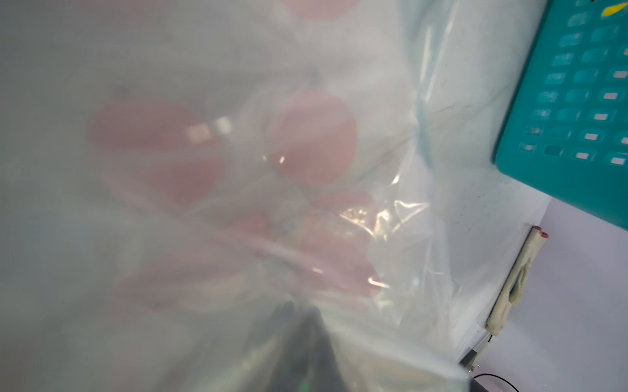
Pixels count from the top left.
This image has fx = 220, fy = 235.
Prompt: From where the camera is, is the point at (514,337) the more distant one compared to the point at (567,57)?
Response: Yes

Prompt: What depth does the camera see the point at (476,85) at? Answer in centimeters. No need to be exact. Reply in plain English.
Response: Looks like 13 cm.

Prompt: How far off is the point at (567,57) from the point at (270,129)? Answer in centimeters. No need to be exact. Reply in plain English.
Response: 20 cm or so.

Prompt: what is distance between the point at (569,373) and the point at (514,337)
Answer in centimeters. No need to be exact. Reply in plain English.
Response: They're about 10 cm apart.

Prompt: For this photo, is the point at (505,286) or the point at (270,129) closer to the camera? Reply in plain English.
Response: The point at (270,129) is closest.

